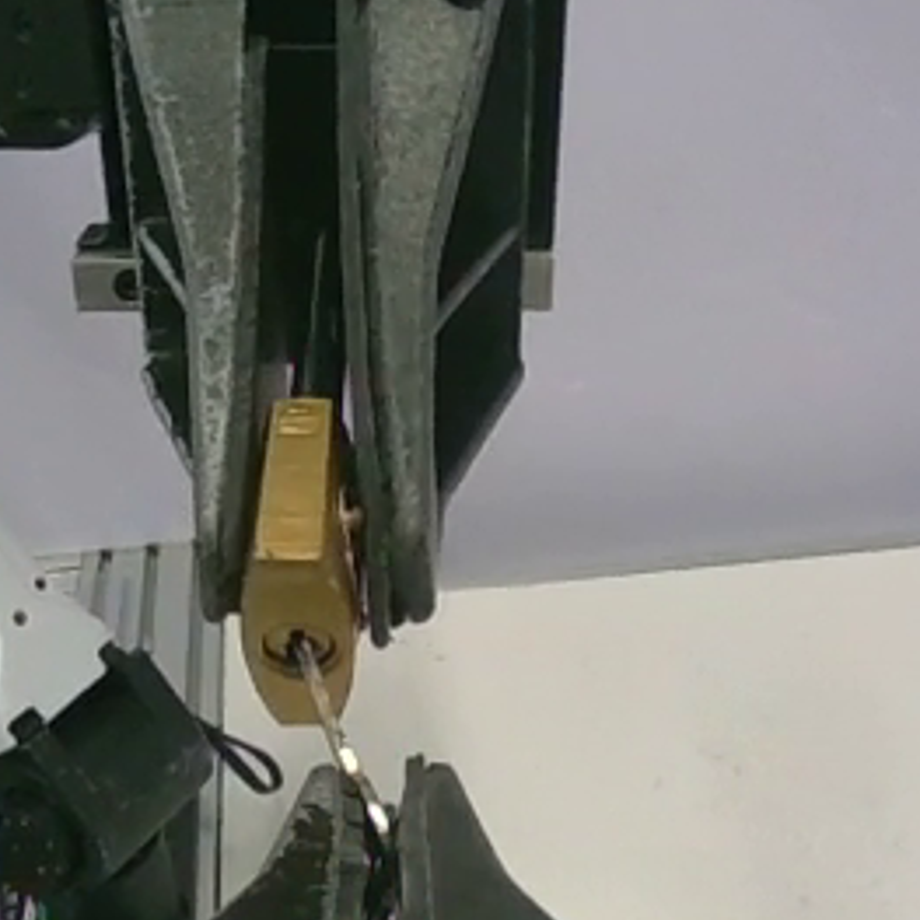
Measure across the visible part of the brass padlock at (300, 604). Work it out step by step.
Actual size ≈ 3.8 cm
Opposite edges: (300, 400), (300, 725)
Size in pixels = 725 - 400 = 325 px
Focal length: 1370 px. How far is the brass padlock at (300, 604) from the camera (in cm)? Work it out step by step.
Depth = focal length · actual size / size in pixels = 1370 · 3.8 / 325 = 16.0 cm
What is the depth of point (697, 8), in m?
0.688
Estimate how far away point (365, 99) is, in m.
0.166
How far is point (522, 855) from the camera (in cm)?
64.4
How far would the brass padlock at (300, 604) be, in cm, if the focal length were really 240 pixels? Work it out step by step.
Depth = focal length · actual size / size in pixels = 240 · 3.8 / 325 = 2.8 cm
